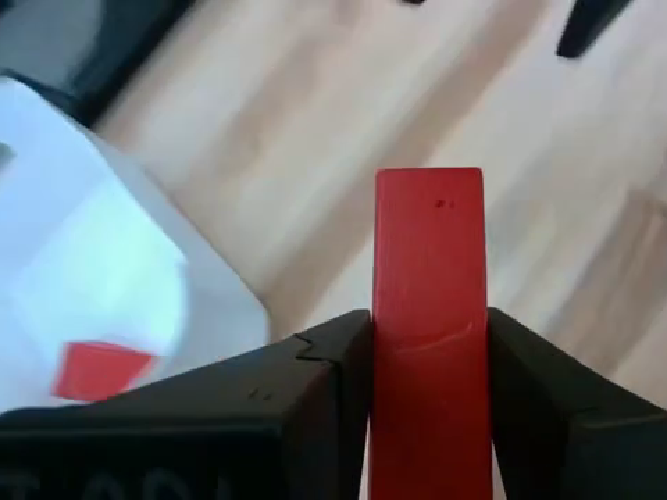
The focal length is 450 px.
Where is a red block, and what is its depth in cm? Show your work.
Pixel: (428, 313)
Opposite edges: (374, 334), (487, 334)
Apparent size = 487 - 374 = 113 px
True size ≈ 2.4 cm
Distance = focal length * true size / apparent size = 450 * 2.4 / 113 = 9.6 cm
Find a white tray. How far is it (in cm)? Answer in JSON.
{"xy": [54, 250], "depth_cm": 30.1}
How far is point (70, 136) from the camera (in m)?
0.262
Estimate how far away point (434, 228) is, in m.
0.101
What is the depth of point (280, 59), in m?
0.295
